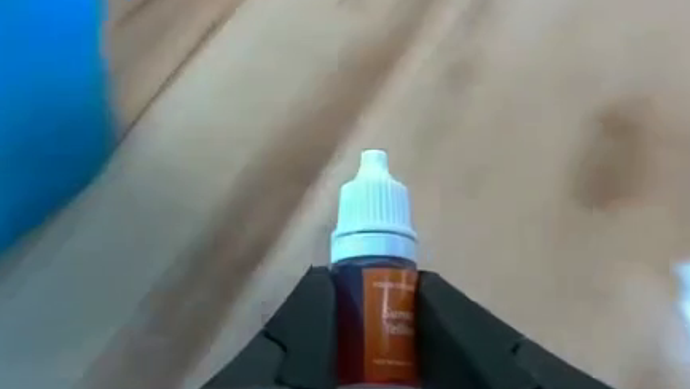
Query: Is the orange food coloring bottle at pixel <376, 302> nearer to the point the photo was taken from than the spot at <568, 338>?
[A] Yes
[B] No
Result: [A] Yes
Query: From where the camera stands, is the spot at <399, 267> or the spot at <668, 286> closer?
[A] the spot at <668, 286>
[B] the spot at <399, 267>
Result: [B] the spot at <399, 267>
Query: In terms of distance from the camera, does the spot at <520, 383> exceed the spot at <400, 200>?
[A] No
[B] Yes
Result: [A] No
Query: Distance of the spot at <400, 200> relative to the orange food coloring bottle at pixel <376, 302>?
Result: 1.0 inches
